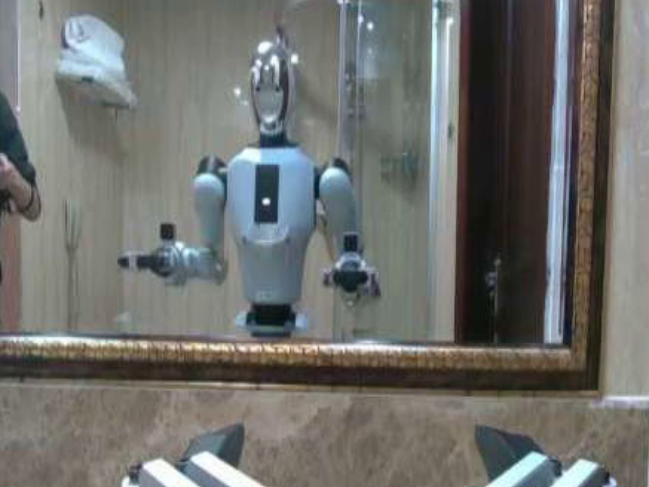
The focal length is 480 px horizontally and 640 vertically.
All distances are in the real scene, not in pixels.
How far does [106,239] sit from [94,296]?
26.1 cm

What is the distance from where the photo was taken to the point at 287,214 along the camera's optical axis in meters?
1.453

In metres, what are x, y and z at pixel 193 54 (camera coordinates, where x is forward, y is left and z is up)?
(2.886, 0.769, 0.829)

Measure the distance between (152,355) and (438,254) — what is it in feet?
5.061

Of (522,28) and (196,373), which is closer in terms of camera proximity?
(196,373)

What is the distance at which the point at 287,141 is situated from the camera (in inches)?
55.76

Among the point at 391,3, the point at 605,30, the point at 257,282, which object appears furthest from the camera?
the point at 391,3

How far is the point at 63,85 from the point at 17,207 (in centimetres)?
98.3

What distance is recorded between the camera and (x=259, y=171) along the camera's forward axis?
1.470 m

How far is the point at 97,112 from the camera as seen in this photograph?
267.7 cm

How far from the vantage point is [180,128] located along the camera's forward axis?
285.2 centimetres

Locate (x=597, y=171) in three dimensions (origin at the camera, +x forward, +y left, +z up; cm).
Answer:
(60.2, -34.5, 6.8)

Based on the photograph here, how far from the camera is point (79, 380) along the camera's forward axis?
0.700 metres

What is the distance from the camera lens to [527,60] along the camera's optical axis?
4.574 ft

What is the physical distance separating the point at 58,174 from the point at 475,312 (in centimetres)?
196.3

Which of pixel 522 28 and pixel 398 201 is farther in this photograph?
pixel 398 201

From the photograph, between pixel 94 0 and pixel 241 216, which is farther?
pixel 94 0

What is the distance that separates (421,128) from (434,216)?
747 mm

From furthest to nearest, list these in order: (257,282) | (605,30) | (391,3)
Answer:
(391,3) → (257,282) → (605,30)

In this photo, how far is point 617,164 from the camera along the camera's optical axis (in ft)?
2.045

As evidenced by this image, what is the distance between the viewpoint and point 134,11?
9.531ft

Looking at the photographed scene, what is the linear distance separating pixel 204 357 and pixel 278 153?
876 millimetres

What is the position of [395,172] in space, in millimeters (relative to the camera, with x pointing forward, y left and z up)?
(2889, -422, 311)
